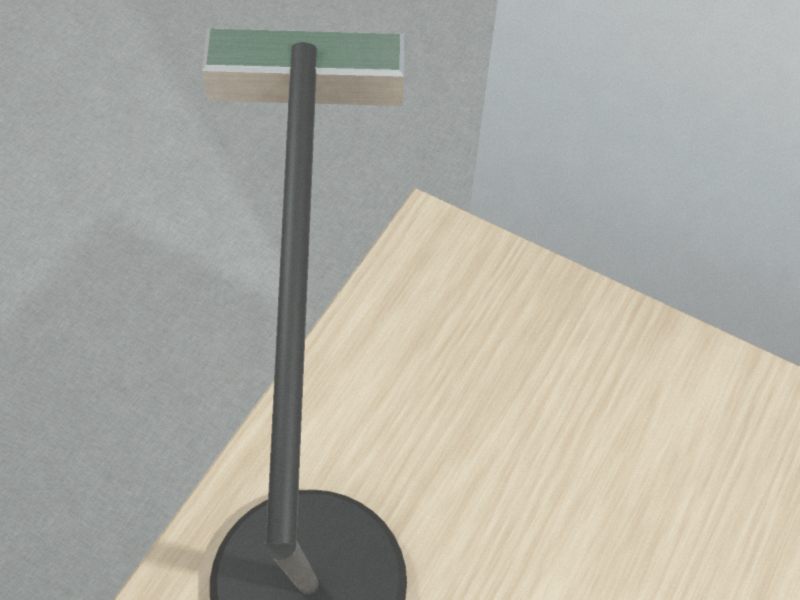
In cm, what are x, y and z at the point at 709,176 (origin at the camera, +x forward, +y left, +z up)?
(86.7, -23.6, 9.4)

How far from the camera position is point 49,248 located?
193.1cm

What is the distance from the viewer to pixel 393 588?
0.65 m

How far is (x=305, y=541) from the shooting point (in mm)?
659

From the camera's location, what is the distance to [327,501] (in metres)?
0.67

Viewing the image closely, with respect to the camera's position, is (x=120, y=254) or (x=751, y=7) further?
(x=120, y=254)

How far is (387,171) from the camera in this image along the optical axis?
2.05 meters

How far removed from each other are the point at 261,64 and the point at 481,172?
518mm

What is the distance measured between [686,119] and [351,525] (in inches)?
15.58

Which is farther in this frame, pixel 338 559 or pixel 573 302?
pixel 573 302

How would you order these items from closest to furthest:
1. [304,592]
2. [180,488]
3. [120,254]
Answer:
[304,592] → [180,488] → [120,254]

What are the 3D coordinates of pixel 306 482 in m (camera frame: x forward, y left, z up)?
(0.699, 0.058, -0.112)

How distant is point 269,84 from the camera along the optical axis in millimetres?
513

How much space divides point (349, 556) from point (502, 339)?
18.8 cm

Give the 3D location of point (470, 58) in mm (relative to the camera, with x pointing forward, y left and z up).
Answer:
(2209, -137, 470)

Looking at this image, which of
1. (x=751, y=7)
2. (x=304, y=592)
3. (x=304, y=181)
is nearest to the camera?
(x=304, y=181)

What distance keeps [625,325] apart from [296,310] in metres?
0.36

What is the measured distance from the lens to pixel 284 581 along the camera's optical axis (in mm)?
646

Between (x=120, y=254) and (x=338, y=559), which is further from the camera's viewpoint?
(x=120, y=254)

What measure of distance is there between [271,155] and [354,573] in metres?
1.48

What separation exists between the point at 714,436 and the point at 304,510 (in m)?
0.27

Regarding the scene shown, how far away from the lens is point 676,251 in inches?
37.42

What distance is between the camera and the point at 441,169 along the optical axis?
205.3 cm
